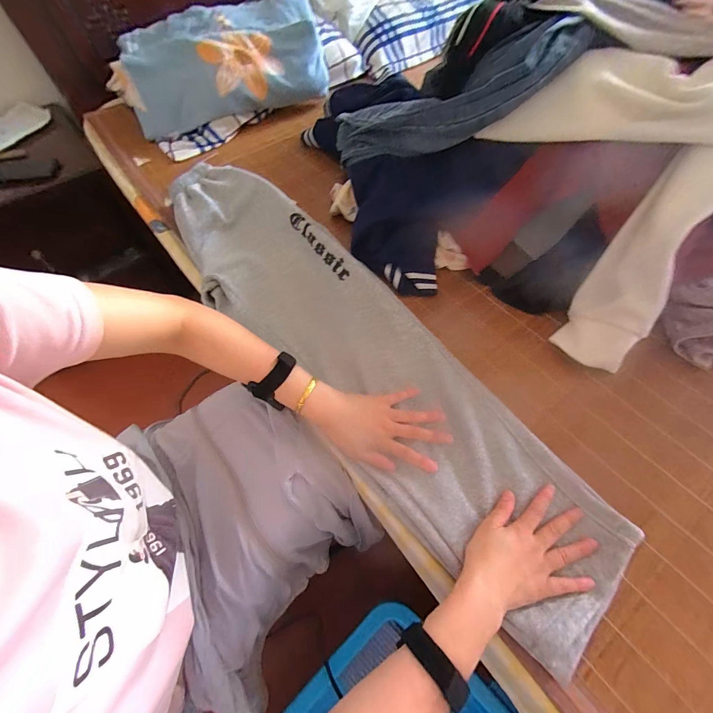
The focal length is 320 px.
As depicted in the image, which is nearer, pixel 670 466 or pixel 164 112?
pixel 670 466

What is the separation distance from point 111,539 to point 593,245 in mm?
690

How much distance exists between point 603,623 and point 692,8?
0.79 meters

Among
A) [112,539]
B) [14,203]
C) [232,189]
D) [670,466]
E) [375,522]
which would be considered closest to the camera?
[112,539]

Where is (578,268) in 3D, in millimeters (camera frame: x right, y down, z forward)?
(358, -142, 523)

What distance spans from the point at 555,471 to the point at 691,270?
1.260 ft

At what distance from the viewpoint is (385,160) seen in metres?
0.57

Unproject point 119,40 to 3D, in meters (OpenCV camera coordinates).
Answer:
(-0.566, -0.755, 0.771)

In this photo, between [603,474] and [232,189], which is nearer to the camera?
[603,474]

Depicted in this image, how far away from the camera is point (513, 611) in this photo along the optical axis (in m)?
0.35

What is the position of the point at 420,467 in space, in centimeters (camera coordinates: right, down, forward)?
(8.3, 14.4, 41.9)

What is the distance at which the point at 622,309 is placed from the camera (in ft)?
1.49

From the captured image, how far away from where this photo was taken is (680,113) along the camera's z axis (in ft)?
1.29

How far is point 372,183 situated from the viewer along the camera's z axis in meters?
0.59

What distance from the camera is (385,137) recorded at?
55.8 cm

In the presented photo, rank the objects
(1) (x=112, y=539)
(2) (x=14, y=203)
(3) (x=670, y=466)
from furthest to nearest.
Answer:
(2) (x=14, y=203), (3) (x=670, y=466), (1) (x=112, y=539)

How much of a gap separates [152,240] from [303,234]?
1.972 ft

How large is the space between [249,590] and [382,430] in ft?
0.87

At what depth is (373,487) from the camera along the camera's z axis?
0.43m

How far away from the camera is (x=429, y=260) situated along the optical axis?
616 mm

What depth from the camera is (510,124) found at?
478mm

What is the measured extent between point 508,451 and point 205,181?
729mm

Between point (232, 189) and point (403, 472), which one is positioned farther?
point (232, 189)
